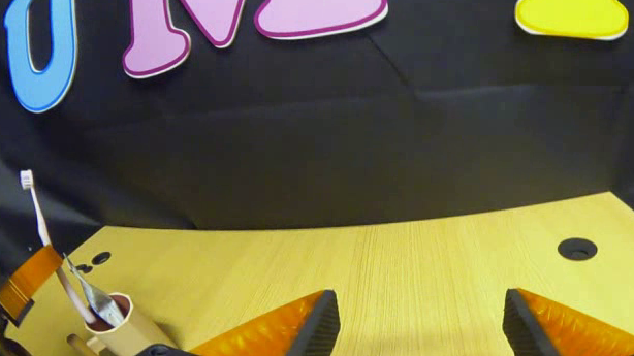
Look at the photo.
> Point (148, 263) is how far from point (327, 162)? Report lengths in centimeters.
~40.1 centimetres
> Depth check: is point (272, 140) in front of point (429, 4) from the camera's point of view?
No
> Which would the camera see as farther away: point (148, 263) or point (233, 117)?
Point (148, 263)
